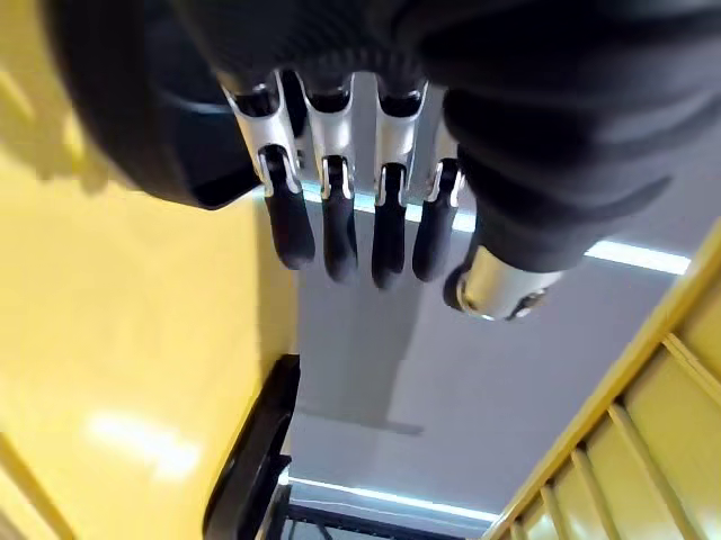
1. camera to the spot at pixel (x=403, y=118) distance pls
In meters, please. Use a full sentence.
Along the camera's viewing axis, the spot at pixel (x=403, y=118) is 0.128 meters out.
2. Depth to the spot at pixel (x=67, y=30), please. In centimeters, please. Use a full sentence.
The z-distance from the camera to the spot at pixel (x=67, y=30) is 12.6 centimeters.
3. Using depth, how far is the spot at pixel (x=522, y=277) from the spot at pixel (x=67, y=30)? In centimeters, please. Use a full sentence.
The distance separating the spot at pixel (x=522, y=277) and the spot at pixel (x=67, y=30) is roughly 17.7 centimeters.
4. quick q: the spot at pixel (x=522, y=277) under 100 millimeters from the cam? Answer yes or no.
Yes
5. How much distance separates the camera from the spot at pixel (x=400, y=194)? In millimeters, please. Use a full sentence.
Relative to the camera, the spot at pixel (x=400, y=194) sits at a depth of 140 millimeters.
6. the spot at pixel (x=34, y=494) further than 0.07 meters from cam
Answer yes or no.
Yes
